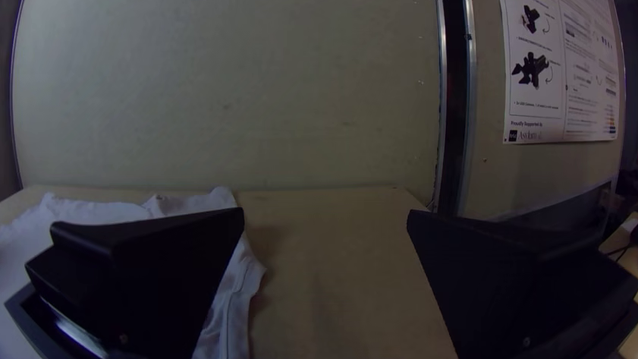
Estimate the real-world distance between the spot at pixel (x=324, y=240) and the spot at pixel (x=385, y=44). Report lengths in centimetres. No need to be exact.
43 cm.
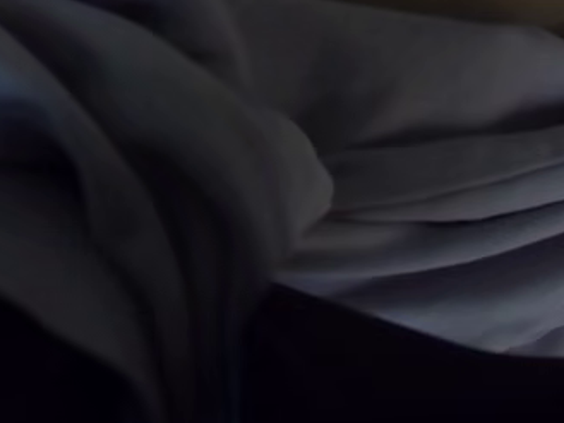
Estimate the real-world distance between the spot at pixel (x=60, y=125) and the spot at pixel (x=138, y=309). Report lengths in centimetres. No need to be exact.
3 cm.
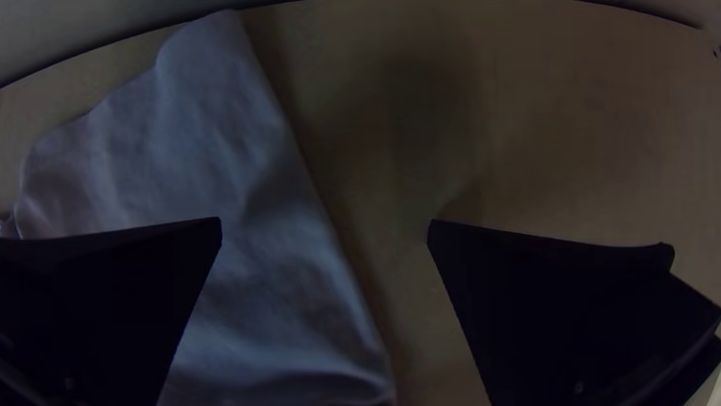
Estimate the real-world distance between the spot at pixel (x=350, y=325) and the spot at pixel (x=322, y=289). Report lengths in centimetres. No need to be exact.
2 cm.
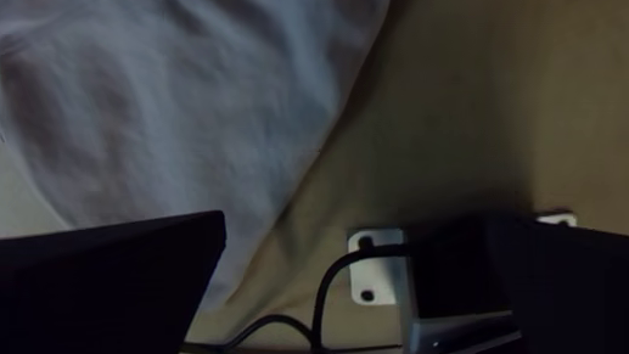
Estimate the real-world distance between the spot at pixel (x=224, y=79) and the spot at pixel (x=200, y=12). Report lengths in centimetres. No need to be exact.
3 cm.
